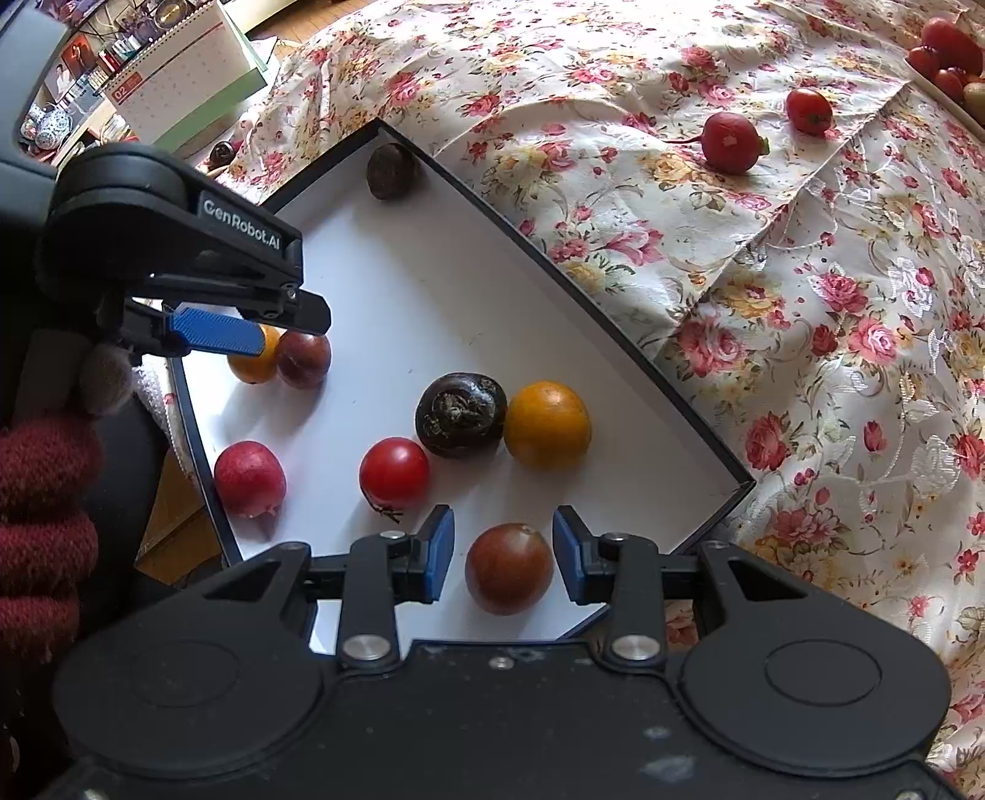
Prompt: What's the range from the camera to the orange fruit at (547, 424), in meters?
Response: Around 0.186 m.

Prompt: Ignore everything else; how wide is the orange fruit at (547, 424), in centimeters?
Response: 3.7 cm wide.

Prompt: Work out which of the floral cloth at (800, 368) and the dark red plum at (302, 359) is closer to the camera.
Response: The floral cloth is closer to the camera.

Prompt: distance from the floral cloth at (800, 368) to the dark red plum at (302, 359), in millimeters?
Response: approx 249 mm

